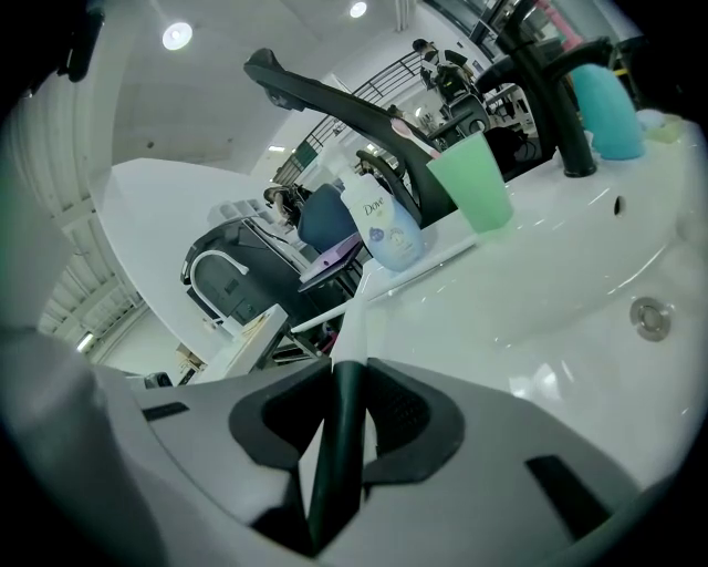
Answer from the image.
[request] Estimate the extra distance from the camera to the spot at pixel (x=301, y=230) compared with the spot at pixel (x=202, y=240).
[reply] 375mm.
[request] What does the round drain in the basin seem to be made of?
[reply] Metal
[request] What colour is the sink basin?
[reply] The sink basin is white.
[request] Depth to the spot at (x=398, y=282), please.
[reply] 194mm.
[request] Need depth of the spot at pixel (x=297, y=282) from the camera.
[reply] 1092mm.
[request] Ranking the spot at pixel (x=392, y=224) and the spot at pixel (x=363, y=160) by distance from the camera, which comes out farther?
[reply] The spot at pixel (x=363, y=160).
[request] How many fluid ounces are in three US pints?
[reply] There are 48 US fluid ounces in three US pints.
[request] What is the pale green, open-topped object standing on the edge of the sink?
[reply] A cup
